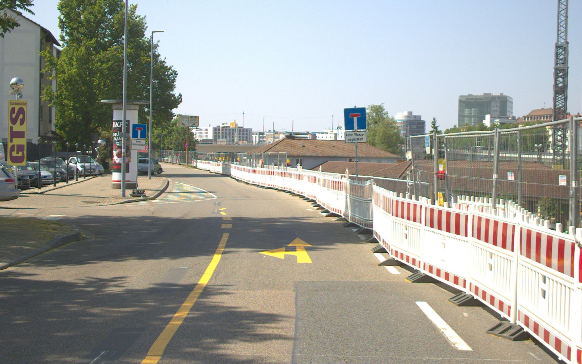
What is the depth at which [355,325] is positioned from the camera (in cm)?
1013

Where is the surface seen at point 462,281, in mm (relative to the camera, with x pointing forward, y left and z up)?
(12100, -2024, -1187)

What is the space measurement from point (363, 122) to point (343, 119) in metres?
0.55

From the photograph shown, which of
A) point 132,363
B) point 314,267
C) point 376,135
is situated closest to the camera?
point 132,363

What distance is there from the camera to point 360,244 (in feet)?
64.3

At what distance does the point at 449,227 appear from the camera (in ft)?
41.6

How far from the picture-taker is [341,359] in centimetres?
826

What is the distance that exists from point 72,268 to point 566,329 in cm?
975

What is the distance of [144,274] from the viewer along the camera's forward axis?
49.1 feet

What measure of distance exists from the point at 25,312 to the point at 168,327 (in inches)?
77.1

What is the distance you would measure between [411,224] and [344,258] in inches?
87.7

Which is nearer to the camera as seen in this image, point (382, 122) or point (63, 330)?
point (63, 330)

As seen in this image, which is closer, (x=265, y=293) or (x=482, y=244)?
(x=482, y=244)

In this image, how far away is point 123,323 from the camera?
10196 millimetres

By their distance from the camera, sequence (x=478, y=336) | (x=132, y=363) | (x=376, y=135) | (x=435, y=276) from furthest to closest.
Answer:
(x=376, y=135)
(x=435, y=276)
(x=478, y=336)
(x=132, y=363)

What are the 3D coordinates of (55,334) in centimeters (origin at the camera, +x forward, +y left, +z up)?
(949, 213, -142)

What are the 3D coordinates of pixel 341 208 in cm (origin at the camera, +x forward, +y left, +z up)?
(2837, -144, -83)

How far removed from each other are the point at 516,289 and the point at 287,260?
24.2 ft

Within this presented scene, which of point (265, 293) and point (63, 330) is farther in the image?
point (265, 293)

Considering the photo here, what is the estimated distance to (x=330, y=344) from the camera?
8962mm

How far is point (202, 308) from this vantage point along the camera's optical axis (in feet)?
36.9

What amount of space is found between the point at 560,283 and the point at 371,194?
47.4 ft

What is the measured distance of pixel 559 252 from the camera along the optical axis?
26.2ft
